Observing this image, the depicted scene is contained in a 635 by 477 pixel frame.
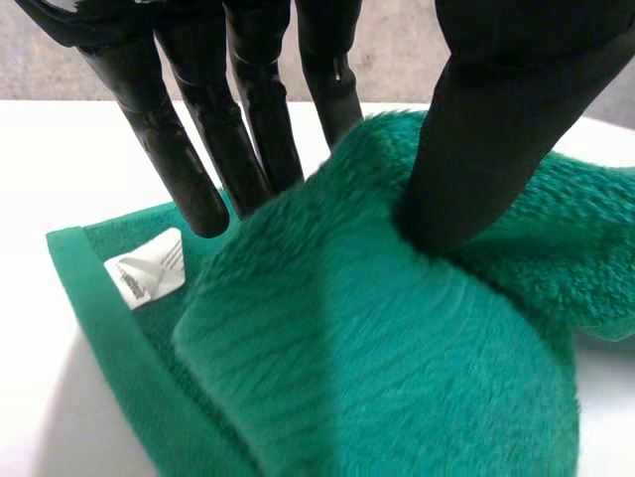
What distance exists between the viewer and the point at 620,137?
60.1cm

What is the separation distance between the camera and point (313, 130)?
543 mm

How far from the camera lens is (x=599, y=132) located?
62.9 centimetres

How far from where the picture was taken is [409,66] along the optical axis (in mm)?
723

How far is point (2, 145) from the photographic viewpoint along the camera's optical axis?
395mm

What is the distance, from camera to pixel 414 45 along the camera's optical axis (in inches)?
27.84

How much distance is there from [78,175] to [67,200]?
0.053m

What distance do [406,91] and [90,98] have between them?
0.545 metres

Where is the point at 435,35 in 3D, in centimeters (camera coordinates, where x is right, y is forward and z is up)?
(21.4, 70.9, 37.9)

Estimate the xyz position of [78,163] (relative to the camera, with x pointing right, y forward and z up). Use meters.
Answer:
(-0.231, 0.372, 0.075)

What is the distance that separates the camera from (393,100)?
747 millimetres

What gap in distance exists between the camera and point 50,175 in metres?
0.344

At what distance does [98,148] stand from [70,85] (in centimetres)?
25.1

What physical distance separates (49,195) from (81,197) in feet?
0.080

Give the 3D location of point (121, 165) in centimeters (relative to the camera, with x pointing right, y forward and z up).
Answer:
(-19.1, 37.6, 7.4)

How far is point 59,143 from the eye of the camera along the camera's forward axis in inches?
16.39
